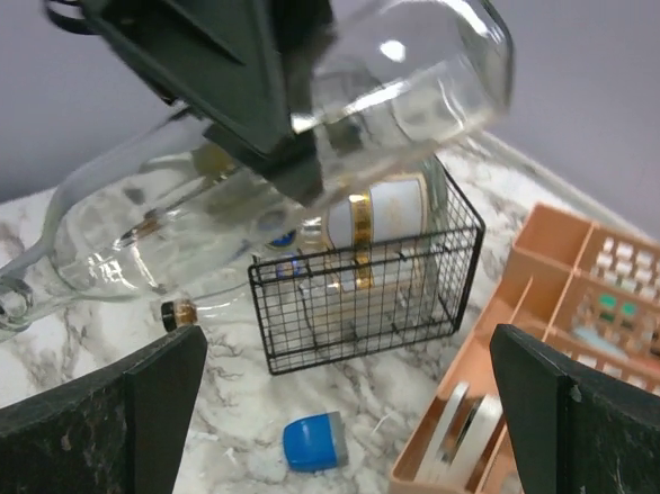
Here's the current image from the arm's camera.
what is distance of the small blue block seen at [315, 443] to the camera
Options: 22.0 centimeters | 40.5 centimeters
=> 40.5 centimeters
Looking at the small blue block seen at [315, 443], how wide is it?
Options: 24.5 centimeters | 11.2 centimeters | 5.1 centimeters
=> 5.1 centimeters
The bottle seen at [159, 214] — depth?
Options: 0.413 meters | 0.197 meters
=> 0.197 meters
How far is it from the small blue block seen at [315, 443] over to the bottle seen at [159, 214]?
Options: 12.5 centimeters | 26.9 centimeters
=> 26.9 centimeters
